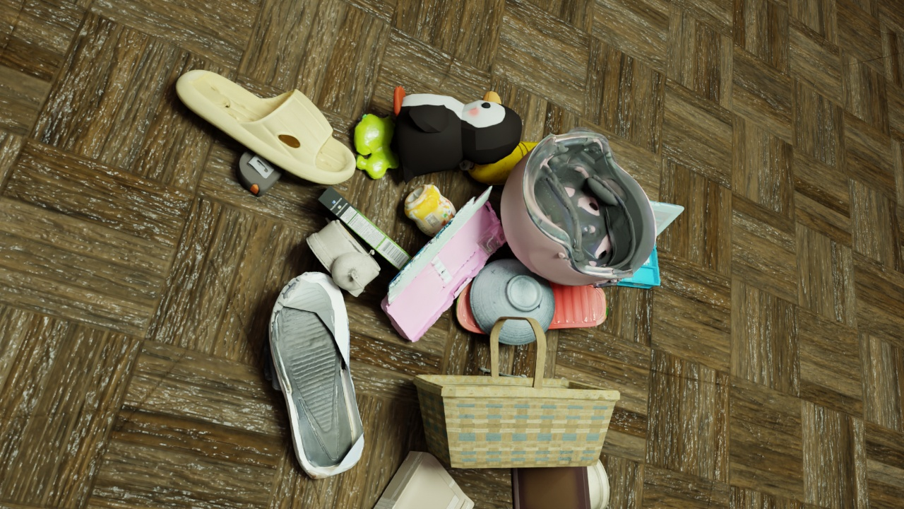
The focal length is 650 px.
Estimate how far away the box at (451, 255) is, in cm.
93.0
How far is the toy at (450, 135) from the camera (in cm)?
97.3
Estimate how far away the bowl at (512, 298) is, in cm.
96.4
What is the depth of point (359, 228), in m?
0.905
